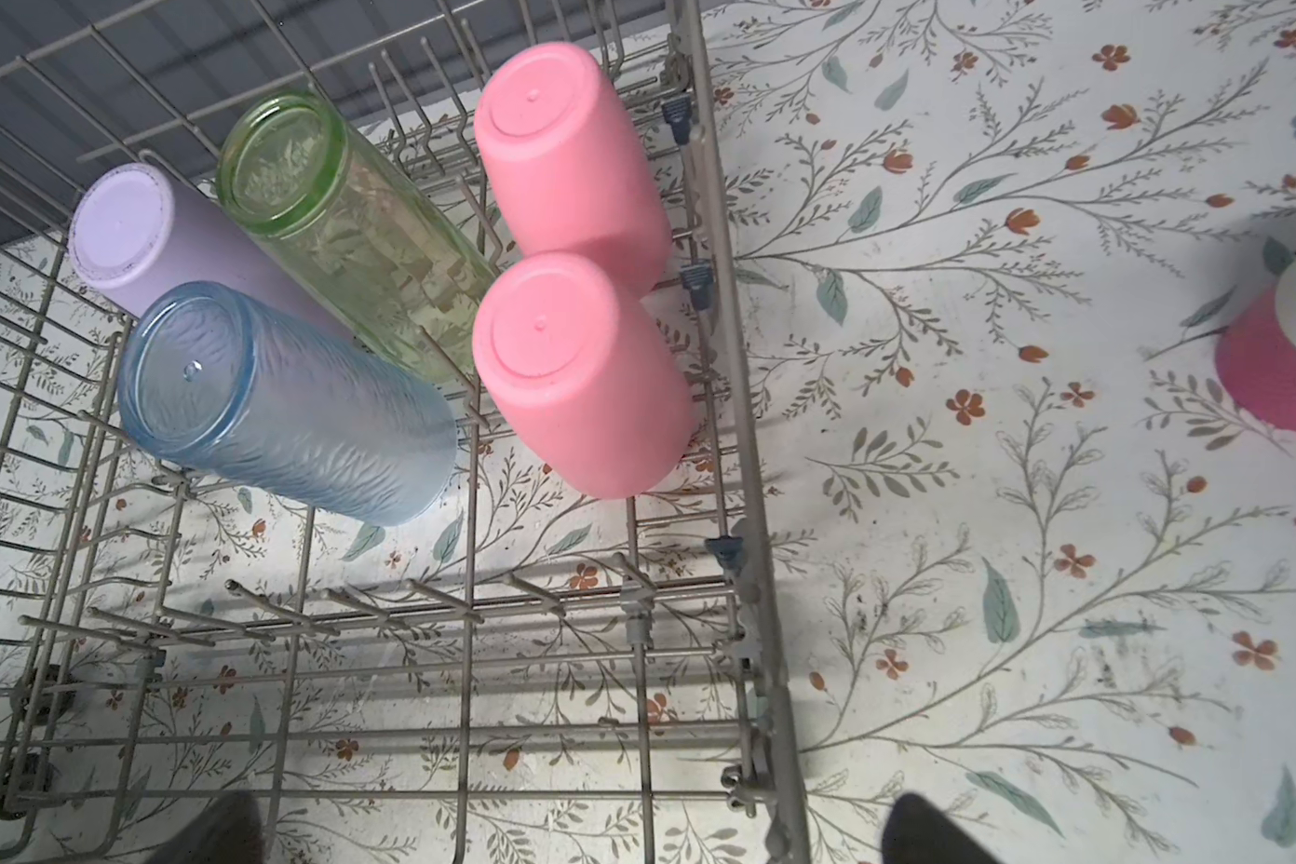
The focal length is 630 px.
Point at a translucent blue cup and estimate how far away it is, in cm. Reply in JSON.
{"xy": [261, 403], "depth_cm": 23.4}
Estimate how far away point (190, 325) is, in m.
0.241
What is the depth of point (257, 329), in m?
0.234
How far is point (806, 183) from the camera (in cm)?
38.2
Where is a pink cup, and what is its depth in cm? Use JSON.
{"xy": [577, 369], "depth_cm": 21.9}
